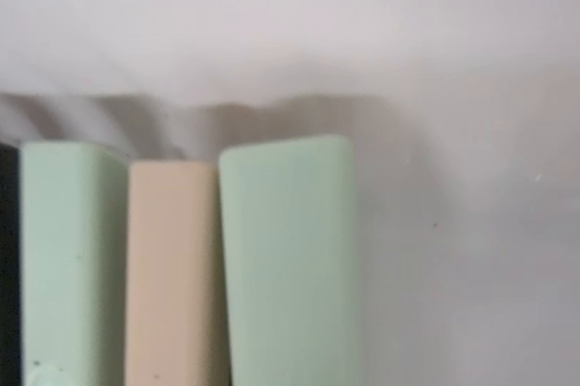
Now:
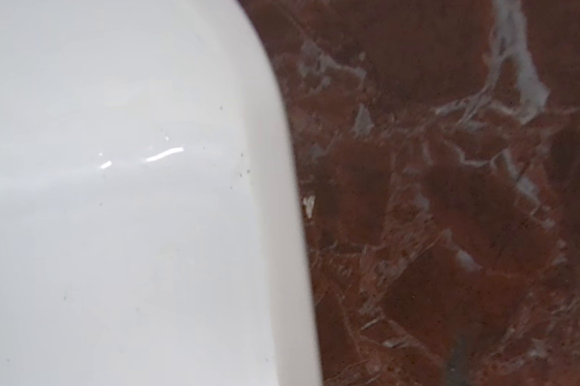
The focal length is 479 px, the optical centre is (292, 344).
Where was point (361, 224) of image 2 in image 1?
out of view
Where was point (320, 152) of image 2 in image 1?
out of view
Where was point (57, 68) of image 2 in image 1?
out of view
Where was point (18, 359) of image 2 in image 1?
out of view
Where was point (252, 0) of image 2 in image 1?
out of view
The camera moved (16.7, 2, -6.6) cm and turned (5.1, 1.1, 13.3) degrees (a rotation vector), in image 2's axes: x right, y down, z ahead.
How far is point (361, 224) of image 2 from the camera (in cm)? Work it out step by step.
In image 1: out of view, so can't triangulate
Depth by eye ≈ 15.5 cm
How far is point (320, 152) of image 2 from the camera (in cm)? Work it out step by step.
In image 1: out of view, so can't triangulate
Depth by eye ≈ 15.7 cm
